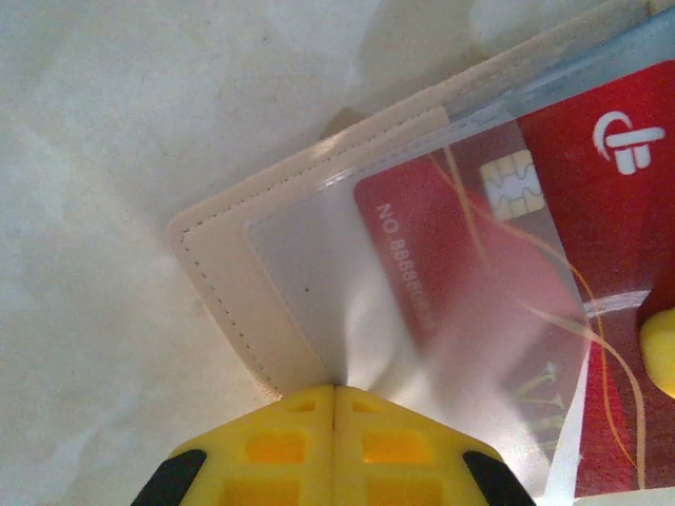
| direct distance the tan card holder seen at (237, 285)–the red credit card seen at (464, 253) | 1.8 in |
| range the spot at (245, 176) to the spot at (422, 234) | 1.4 in |
| the red credit card seen at (464, 253) distance from lens | 3.3 in |
| the spot at (531, 240) distance from lens | 3.2 in |
